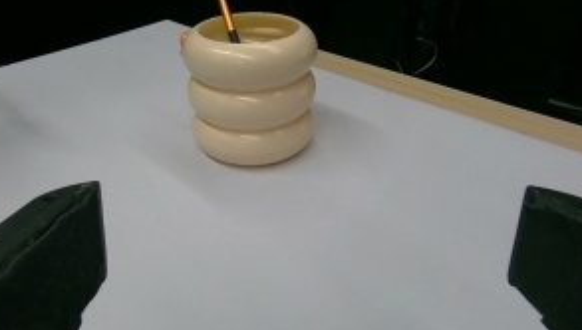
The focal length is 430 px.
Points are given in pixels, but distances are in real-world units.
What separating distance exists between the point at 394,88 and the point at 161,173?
0.304 meters

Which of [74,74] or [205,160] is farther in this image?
[74,74]

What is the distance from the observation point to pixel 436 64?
1.659 m

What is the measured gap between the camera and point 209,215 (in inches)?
11.57

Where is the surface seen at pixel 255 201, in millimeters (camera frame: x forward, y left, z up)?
(306, 26, -26)

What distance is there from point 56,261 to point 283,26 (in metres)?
0.316

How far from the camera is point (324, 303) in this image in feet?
0.771

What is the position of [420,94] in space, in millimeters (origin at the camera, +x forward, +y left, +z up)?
(503, -147, 81)

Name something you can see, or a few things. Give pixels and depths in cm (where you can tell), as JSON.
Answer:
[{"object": "holder", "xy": [251, 88], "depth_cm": 30.0}, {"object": "thin orange-handled stick", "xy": [225, 12]}]

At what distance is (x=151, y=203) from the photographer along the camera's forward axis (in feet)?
0.998

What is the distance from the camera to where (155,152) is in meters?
0.361

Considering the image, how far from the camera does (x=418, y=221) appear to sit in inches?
11.43

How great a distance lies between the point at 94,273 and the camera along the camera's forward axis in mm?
77

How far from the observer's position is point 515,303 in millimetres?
237

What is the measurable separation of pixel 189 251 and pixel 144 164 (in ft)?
0.367

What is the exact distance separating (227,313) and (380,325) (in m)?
0.080

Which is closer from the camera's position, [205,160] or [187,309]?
[187,309]

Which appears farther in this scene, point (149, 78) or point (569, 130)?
point (149, 78)
